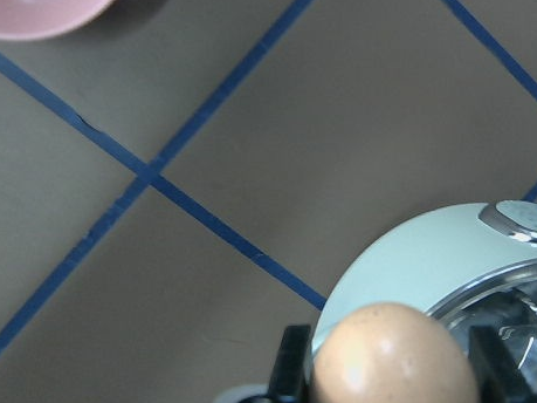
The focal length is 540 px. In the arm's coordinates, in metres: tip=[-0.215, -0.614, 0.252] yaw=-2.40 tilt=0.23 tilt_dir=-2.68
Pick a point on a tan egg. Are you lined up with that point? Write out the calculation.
Tan egg: pixel (392, 381)
Spot straight below the gripper: (389, 358)
Error right in the image ≈ -0.007 m
Error up in the image ≈ 0.010 m (as if seen from straight overhead; perspective puts the point's pixel below the landing spot)
Image right, in the arm's axes = (cos(yaw), sin(yaw)) = (cos(-2.40), sin(-2.40)) = (-0.737, -0.675)
Image up, in the arm's axes = (-sin(yaw), cos(yaw)) = (0.675, -0.737)
Move = error right × image right + error up × image up = -0.007 × (-0.737, -0.675) + 0.010 × (0.675, -0.737) = (0.012, -0.003) m
Goal = tip + move = (-0.215, -0.614) + (0.012, -0.003) = (-0.203, -0.617) m
Length of the move = √(0.012² + (-0.003)²) = 0.012 m
Lined up (within 0.02 m)? 0.012 < 0.02, so yes
